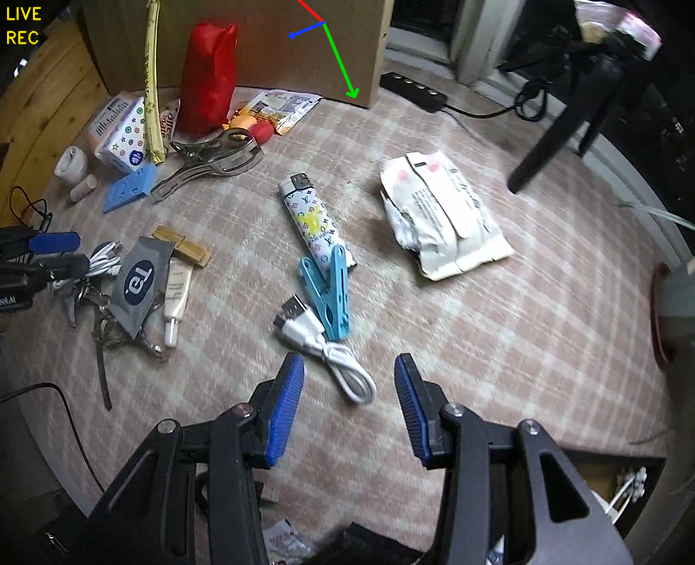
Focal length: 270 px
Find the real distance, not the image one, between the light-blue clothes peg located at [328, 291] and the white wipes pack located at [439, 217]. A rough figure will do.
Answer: 0.09 m
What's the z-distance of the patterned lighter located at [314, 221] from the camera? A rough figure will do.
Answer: 0.18 m
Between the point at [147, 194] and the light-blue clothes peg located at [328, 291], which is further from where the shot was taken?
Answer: the point at [147, 194]
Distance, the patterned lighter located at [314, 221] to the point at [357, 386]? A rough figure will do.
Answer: 0.11 m
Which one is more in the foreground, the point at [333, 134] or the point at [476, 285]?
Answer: the point at [476, 285]
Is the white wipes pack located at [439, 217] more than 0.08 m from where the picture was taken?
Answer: yes
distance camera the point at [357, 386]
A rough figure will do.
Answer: 0.16 m
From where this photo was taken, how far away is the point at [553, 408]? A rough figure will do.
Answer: 0.15 m
